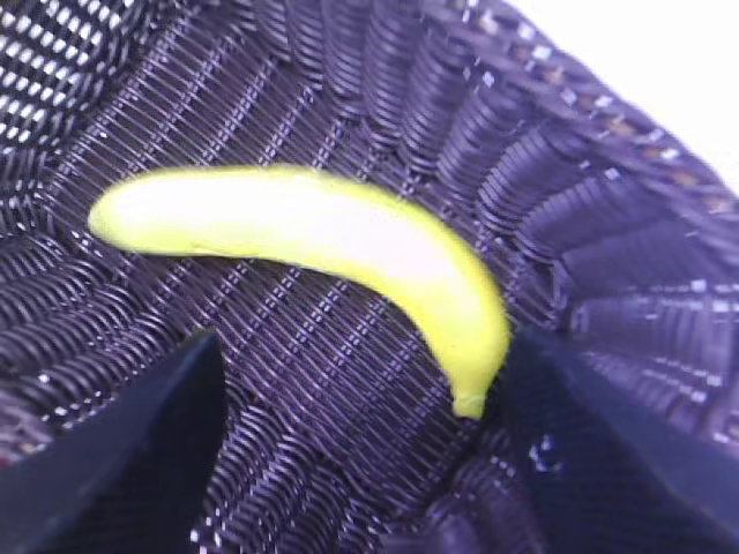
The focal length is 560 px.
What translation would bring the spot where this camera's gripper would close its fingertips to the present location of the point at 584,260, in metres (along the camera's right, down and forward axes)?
(0.088, -0.024, 0.110)

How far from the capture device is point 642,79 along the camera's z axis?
251 mm

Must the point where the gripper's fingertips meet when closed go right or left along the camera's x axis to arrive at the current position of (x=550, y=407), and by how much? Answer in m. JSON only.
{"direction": "right", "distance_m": 0.032}

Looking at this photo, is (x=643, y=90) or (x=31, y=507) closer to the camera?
(x=31, y=507)

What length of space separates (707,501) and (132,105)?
29.0 centimetres

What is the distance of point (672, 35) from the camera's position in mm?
250

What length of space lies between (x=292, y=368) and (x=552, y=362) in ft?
0.619

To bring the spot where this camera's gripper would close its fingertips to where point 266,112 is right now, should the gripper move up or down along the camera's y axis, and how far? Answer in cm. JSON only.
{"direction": "up", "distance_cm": 9.5}

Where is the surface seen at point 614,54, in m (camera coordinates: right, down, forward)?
(0.108, -0.089, 0.254)

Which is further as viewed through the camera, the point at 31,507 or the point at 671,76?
the point at 671,76

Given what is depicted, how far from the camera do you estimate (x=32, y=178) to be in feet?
0.949

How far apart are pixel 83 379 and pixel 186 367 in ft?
0.484

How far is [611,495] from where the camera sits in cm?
7.7

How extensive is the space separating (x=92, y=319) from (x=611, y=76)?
0.254 meters

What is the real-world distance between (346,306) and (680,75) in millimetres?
179

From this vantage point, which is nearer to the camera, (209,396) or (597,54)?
(209,396)

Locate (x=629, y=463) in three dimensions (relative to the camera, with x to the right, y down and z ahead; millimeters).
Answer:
(33, 26, 73)

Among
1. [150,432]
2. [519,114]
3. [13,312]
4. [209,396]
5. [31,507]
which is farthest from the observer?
[13,312]

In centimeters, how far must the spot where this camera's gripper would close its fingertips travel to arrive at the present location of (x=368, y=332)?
14.5

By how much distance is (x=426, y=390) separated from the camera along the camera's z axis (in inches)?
10.26

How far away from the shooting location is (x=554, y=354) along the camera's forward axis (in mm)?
103

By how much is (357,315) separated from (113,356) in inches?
4.20

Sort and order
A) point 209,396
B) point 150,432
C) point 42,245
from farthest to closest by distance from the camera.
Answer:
point 42,245 > point 209,396 > point 150,432

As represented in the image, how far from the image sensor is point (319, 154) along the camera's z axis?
0.269 m

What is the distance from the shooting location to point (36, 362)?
214 millimetres

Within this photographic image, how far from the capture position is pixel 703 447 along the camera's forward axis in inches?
2.99

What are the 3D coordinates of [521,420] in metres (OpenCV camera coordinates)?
(0.030, 0.033, 0.113)
